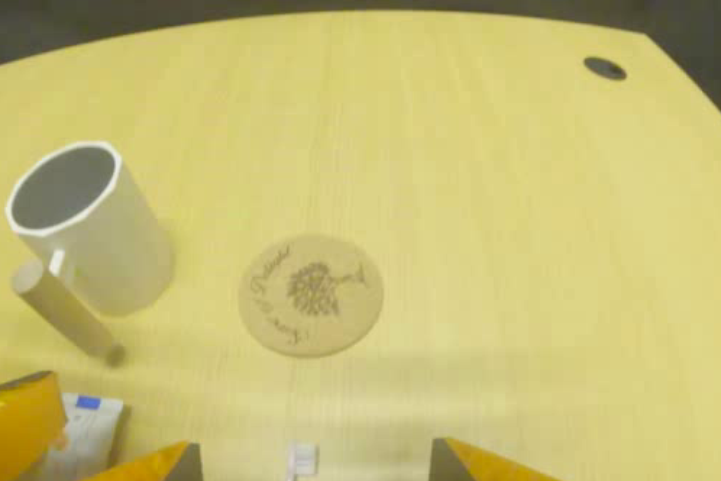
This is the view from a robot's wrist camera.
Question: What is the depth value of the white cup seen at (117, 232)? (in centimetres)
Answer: I'd say 24.9 centimetres.

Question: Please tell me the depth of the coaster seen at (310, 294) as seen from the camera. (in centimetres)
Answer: Roughly 29.9 centimetres from the viewpoint.

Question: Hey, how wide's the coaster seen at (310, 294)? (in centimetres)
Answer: 9.3 centimetres, roughly.

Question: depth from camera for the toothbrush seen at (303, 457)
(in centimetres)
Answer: I'd estimate 23.4 centimetres.

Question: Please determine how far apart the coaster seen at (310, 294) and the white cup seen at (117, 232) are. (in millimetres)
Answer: I get 128 millimetres.

